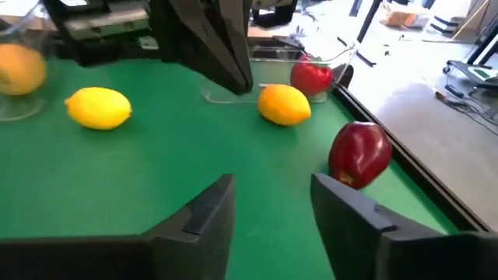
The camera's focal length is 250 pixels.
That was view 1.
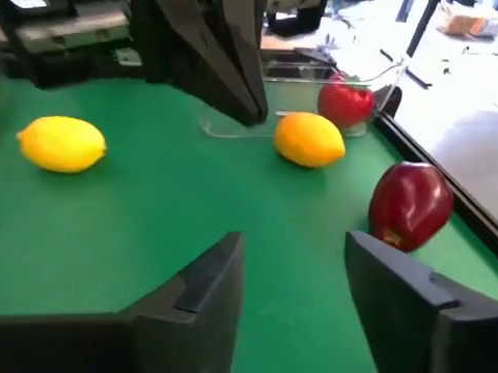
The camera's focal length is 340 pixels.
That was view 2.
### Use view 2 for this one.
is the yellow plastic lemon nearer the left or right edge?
Left

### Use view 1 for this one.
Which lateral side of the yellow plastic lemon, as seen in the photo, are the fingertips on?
Right

